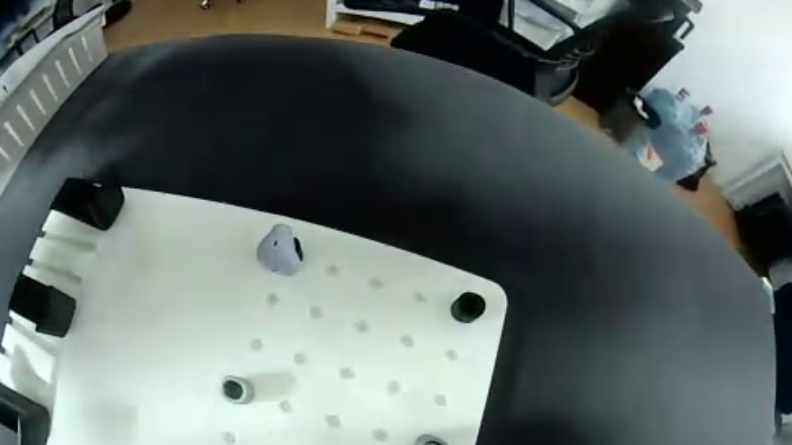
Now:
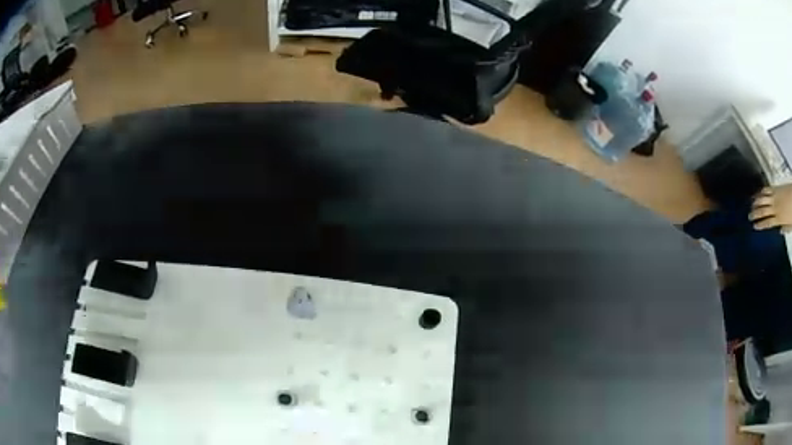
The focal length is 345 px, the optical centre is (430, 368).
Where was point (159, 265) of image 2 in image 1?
[128, 191]
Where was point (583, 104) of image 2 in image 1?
[636, 127]
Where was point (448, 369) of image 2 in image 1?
[483, 381]
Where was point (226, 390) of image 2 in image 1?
[168, 362]
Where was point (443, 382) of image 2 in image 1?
[473, 398]
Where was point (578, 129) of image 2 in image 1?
[628, 151]
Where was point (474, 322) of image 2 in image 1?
[524, 319]
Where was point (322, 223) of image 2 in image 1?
[340, 161]
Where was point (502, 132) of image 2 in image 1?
hidden
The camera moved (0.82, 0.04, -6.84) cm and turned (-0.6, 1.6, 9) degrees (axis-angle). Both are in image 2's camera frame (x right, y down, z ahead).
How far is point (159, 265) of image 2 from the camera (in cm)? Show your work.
Same point in image 1: (128, 191)
Lens distortion: too large to triangulate
Depth ≈ 17.8 cm
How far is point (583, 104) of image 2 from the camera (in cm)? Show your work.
Same point in image 1: (636, 127)
Lens distortion: too large to triangulate
Depth ≈ 124.8 cm
